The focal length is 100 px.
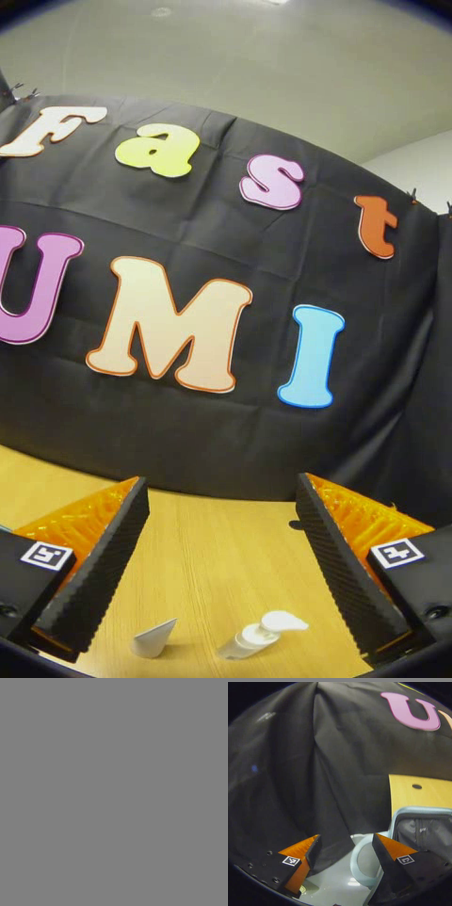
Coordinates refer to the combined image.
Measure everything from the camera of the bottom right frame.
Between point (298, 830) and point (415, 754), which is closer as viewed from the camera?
point (415, 754)

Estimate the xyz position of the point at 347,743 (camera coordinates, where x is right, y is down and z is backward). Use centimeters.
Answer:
(3.5, -29.0, -44.3)

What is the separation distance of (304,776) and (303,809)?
0.206m

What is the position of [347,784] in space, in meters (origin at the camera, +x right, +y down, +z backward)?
(0.043, -0.066, -0.581)

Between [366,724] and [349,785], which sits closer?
[366,724]

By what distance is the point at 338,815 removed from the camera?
2.128 ft

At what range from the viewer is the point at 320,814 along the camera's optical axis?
591 mm

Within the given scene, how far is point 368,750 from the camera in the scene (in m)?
0.435

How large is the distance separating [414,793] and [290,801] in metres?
0.593

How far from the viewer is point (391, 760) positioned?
425mm

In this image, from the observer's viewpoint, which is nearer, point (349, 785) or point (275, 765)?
point (275, 765)

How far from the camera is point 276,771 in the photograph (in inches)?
15.79

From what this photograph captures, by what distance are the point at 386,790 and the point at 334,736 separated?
44.8 cm

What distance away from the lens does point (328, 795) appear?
59.8cm

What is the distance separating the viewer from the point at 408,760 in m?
0.381

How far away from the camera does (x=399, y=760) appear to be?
0.404 meters

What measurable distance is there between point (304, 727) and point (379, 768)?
1.620ft

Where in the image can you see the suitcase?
[427, 831]
